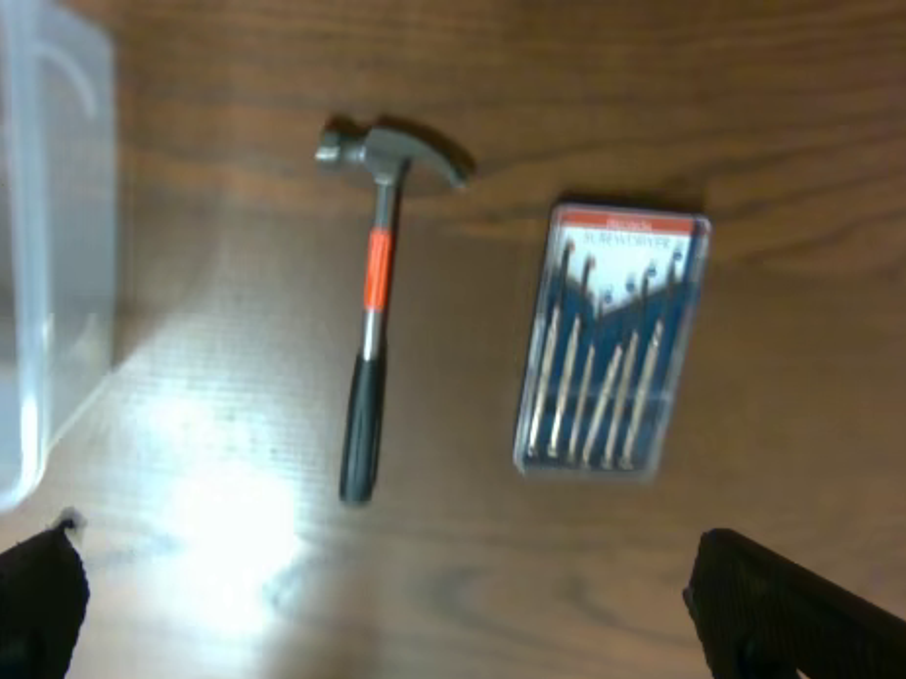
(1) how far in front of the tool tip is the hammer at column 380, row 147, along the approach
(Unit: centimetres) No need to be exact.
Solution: 22 centimetres from the fingertips.
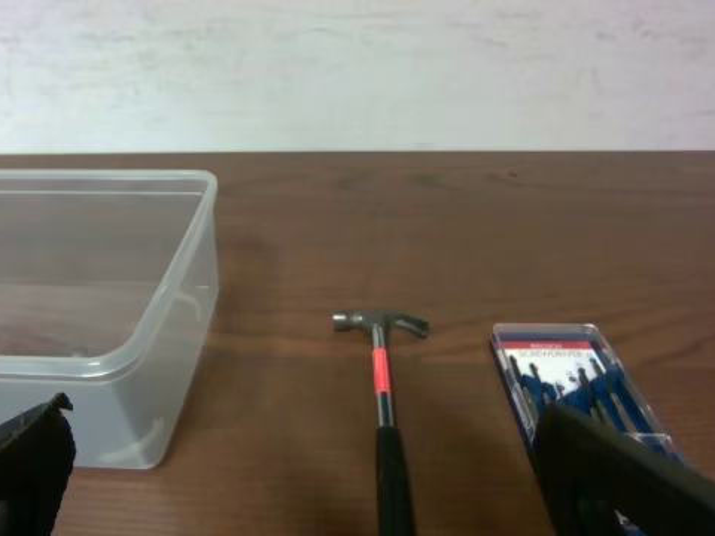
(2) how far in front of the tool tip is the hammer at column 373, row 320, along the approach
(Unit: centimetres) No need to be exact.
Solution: 23 centimetres from the fingertips.
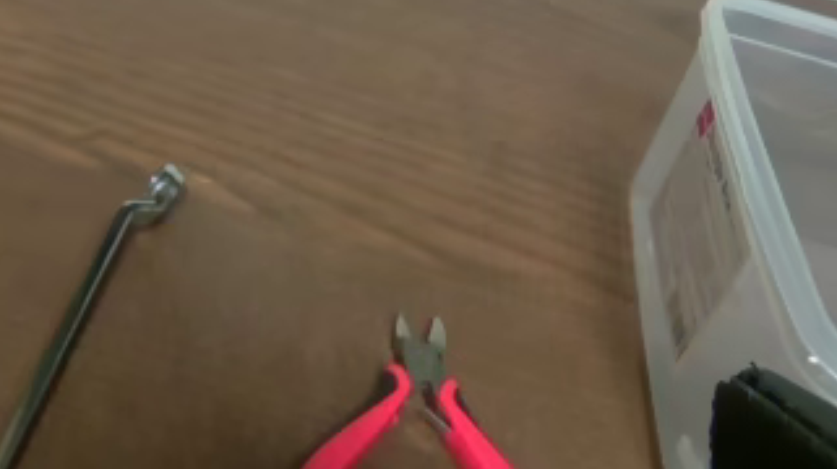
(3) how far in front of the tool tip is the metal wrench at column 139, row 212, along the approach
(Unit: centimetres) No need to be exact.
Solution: 19 centimetres from the fingertips.
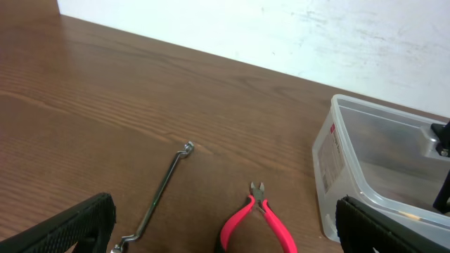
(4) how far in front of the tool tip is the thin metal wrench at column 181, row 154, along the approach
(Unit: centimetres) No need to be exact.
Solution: 19 centimetres from the fingertips.
